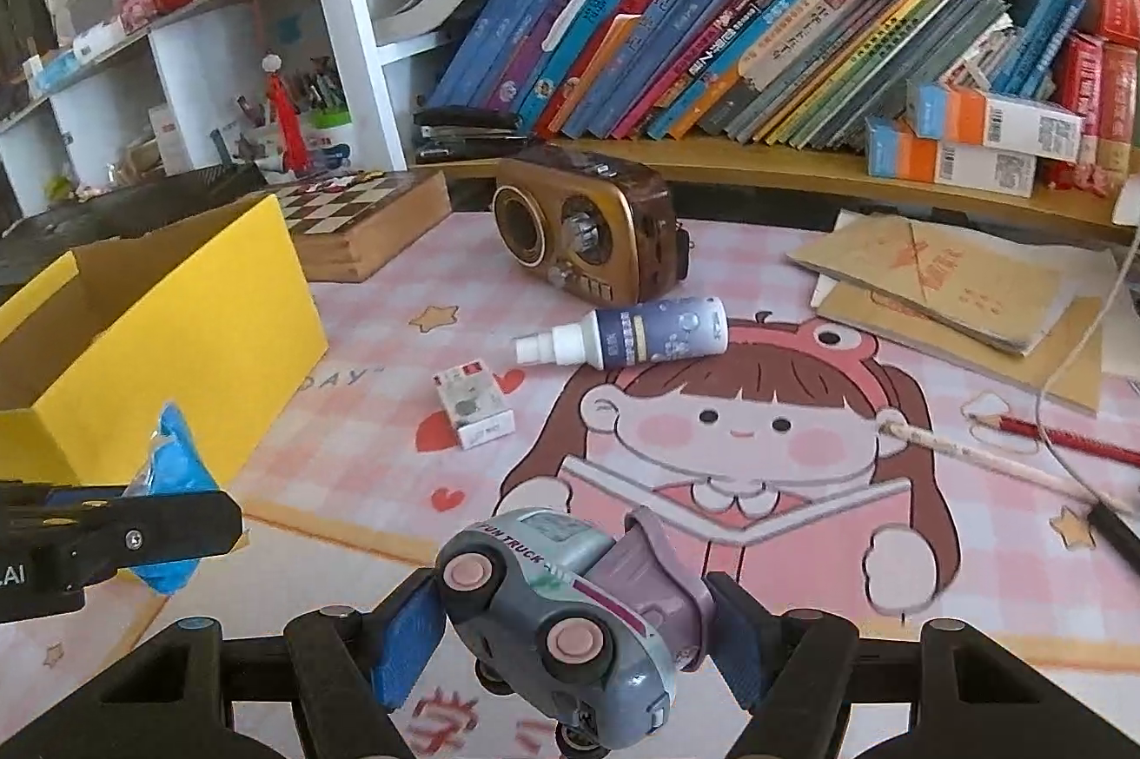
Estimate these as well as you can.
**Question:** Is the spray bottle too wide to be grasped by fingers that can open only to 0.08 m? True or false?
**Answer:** false

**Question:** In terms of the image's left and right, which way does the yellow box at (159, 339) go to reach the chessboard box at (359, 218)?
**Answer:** right

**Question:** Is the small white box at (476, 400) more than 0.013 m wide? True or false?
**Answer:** true

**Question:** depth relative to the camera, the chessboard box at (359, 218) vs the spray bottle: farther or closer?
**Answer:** farther

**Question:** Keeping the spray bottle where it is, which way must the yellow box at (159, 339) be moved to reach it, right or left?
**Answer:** right

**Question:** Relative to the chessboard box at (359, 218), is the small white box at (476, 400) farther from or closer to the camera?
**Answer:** closer

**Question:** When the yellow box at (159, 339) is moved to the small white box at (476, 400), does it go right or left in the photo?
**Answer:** right

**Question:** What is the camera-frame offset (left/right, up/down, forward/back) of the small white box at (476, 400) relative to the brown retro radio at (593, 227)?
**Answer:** left: 0.063 m, down: 0.106 m, back: 0.038 m

